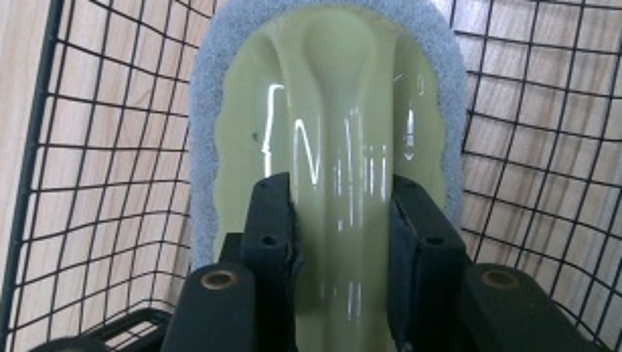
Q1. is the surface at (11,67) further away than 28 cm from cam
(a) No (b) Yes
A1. a

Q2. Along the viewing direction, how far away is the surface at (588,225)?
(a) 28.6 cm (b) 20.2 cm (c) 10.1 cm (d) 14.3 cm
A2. d

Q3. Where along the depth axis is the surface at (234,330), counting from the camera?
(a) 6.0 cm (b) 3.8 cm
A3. a

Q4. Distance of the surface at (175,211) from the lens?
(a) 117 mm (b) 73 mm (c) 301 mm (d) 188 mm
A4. d

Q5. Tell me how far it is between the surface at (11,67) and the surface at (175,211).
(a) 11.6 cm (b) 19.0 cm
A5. a

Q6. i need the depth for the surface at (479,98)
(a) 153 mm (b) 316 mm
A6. a

